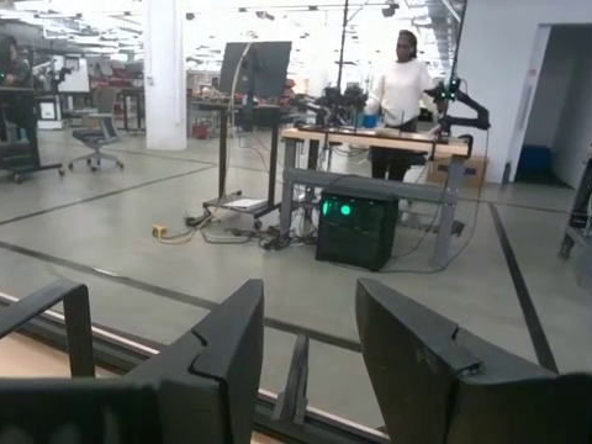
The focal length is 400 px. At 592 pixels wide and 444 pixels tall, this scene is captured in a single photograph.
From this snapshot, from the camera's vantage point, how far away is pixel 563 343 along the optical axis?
188.8cm

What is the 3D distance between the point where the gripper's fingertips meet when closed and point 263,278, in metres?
2.299

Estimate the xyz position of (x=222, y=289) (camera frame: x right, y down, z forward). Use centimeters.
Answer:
(-41.3, 37.5, 220.9)

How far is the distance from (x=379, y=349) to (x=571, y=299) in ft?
9.005

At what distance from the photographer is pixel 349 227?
2.570m

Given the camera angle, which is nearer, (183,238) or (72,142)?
(183,238)

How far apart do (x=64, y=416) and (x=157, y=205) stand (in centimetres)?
370.3

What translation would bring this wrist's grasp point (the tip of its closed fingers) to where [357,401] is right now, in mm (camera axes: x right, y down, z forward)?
(215, 630, 1343)

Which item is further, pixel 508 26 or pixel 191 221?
pixel 508 26

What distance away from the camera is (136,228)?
2.933 m

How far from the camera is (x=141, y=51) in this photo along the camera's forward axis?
497.2cm

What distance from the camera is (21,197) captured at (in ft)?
11.024

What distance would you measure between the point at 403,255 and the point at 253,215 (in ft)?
3.724

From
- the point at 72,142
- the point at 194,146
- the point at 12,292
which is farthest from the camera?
the point at 194,146

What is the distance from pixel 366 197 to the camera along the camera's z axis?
2.483 m

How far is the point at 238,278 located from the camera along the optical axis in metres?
2.357

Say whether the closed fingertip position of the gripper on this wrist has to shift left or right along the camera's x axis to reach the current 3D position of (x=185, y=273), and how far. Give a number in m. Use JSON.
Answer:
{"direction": "left", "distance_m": 0.664}

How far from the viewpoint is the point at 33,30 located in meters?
4.352

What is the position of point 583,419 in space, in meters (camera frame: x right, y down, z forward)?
(0.027, 0.019, 0.039)

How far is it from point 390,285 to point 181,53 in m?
4.207

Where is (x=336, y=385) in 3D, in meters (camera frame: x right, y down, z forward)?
(0.150, 0.620, 1.522)

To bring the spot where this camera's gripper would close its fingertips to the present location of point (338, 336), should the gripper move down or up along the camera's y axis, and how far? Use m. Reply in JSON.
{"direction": "down", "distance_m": 0.512}

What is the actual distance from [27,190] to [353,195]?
3.083m

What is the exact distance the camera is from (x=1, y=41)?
3.617 meters

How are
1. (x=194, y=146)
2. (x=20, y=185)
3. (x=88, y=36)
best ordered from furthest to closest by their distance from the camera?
(x=194, y=146), (x=88, y=36), (x=20, y=185)

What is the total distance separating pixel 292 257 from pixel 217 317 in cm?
264.8
